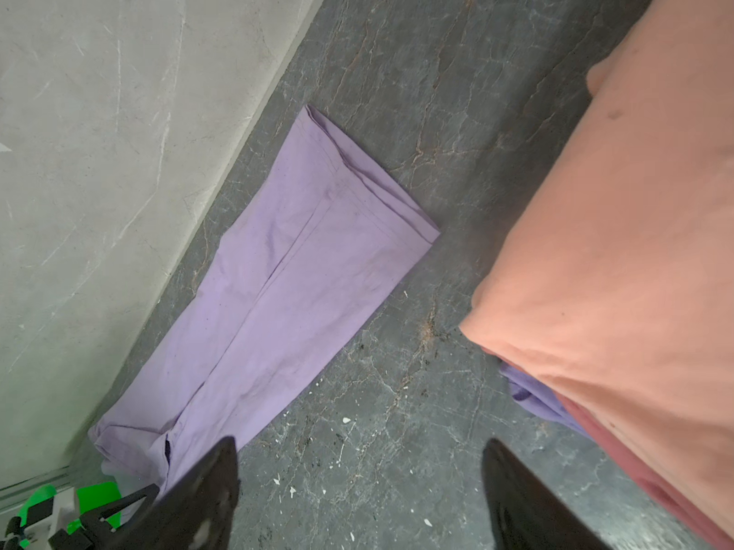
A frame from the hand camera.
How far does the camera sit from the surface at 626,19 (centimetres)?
21.4 centimetres.

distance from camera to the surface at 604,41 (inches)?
8.6 inches.

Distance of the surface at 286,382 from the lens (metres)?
0.350 metres.

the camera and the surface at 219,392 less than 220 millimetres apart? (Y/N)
N.

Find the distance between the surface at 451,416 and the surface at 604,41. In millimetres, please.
283 millimetres.

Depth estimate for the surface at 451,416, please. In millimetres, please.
257 millimetres.

